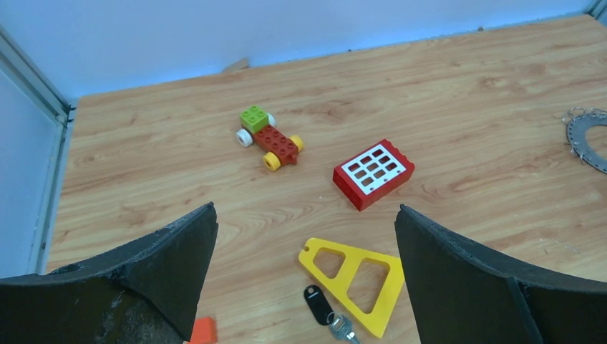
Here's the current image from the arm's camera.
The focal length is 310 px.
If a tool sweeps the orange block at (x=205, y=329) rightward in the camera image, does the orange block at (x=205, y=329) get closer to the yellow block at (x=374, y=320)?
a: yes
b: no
a
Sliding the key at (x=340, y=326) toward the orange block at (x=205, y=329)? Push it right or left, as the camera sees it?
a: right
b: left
b
